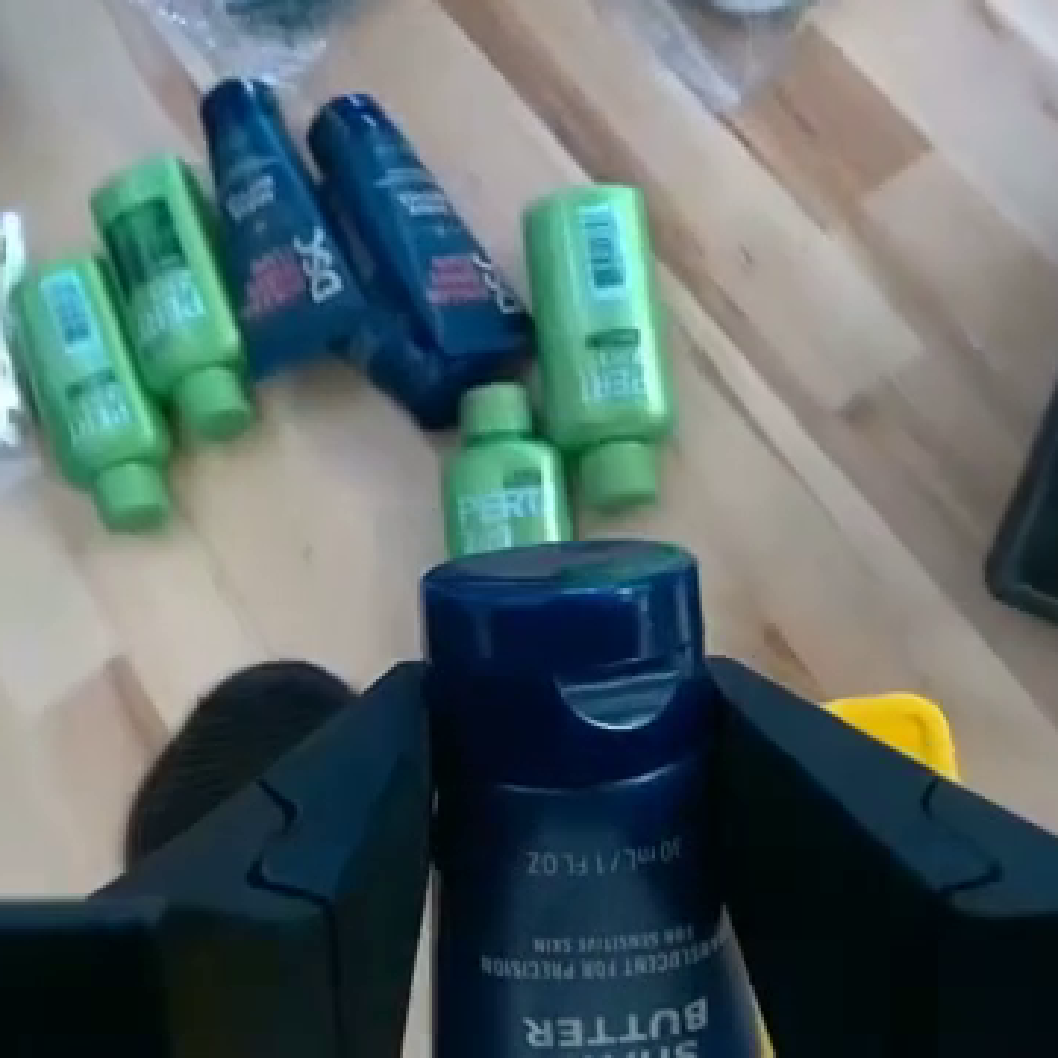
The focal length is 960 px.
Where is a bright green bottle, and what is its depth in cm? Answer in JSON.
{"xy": [504, 480], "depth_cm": 27.9}
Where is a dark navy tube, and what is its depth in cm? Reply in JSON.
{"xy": [589, 968], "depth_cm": 8.5}
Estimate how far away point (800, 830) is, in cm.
7.6
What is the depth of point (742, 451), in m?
0.291
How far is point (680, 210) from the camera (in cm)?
30.8
